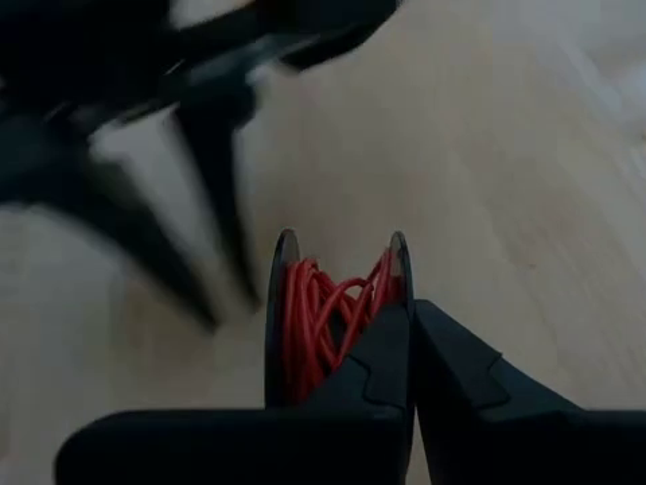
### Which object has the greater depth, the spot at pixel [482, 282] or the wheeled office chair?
can't see any wheeled office chair

### Please tell me the depth of the dark round spool as seen from the camera. (in cm) Just the number.
11.6

